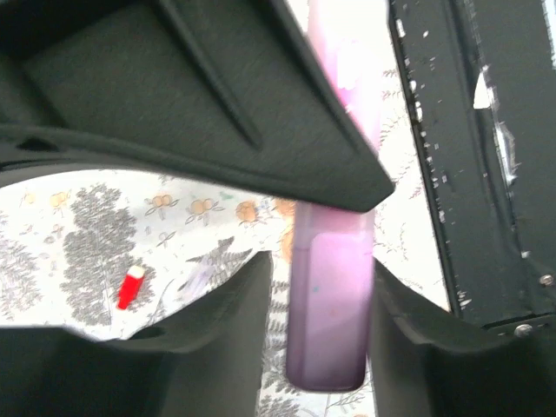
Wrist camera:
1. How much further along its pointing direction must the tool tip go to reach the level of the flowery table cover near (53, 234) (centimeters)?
Approx. 11.9 cm.
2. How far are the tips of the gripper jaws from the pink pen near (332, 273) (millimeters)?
I'd put it at 48 mm.
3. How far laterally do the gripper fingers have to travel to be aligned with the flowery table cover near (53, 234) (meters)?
0.244 m to the left to line up with the flowery table cover near (53, 234).
